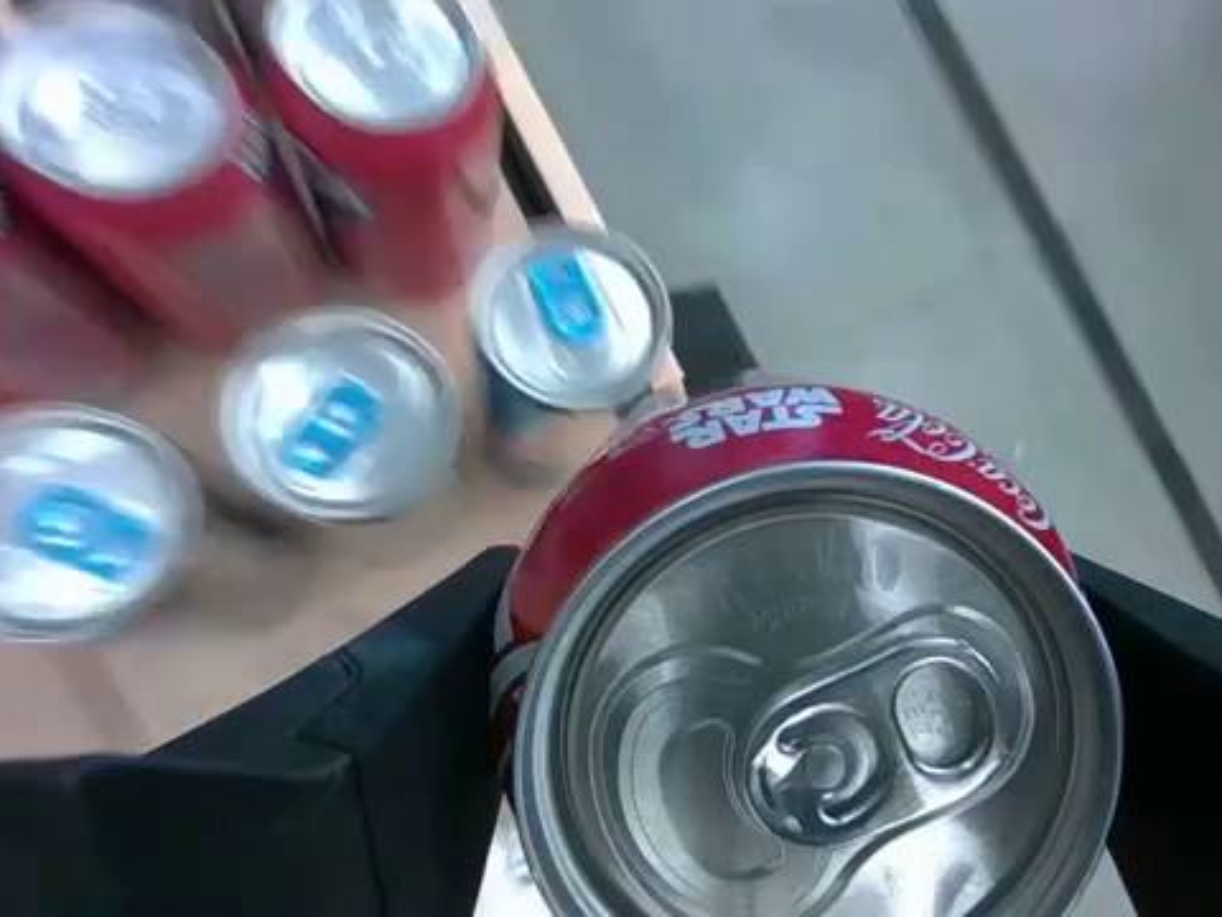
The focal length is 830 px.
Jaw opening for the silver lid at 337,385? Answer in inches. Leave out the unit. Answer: 2
